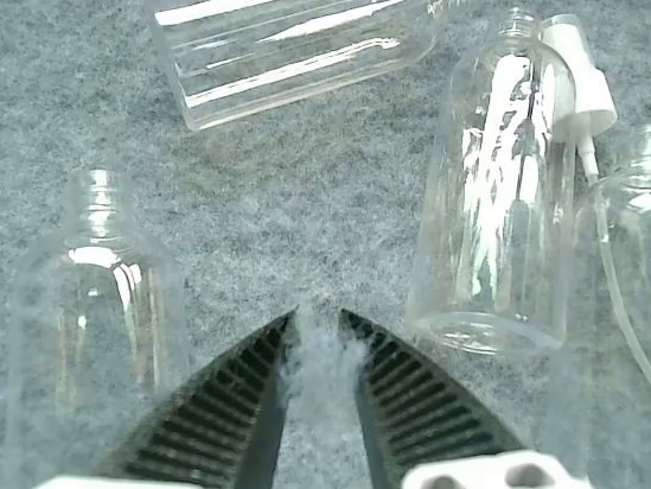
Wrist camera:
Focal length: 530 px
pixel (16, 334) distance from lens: 16.2 cm
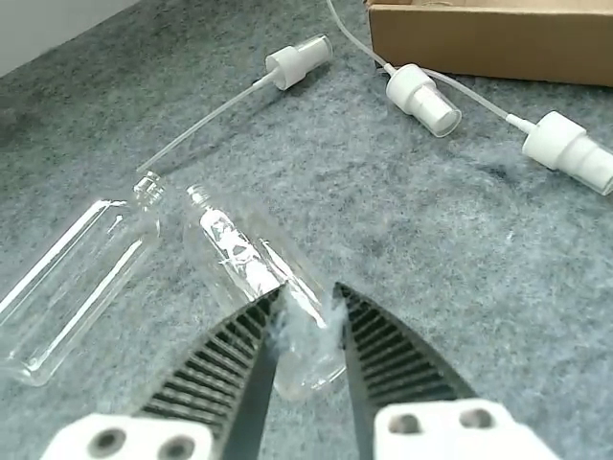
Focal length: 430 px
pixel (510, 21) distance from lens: 21.9 cm
